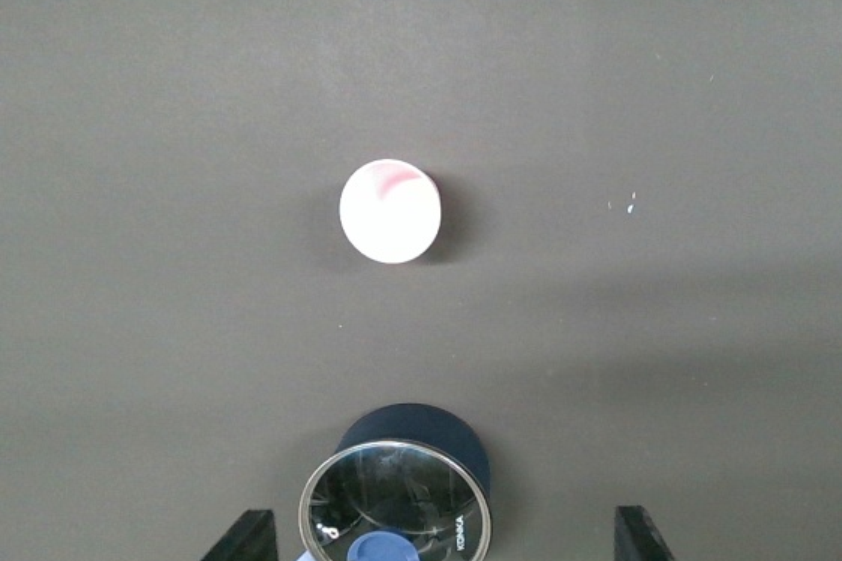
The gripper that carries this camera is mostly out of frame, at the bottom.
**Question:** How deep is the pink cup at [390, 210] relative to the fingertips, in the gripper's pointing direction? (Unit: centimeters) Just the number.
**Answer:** 29.1

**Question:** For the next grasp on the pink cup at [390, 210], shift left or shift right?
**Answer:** left

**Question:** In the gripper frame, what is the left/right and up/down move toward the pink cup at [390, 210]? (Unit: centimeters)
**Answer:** left by 6.2, then up by 12.5

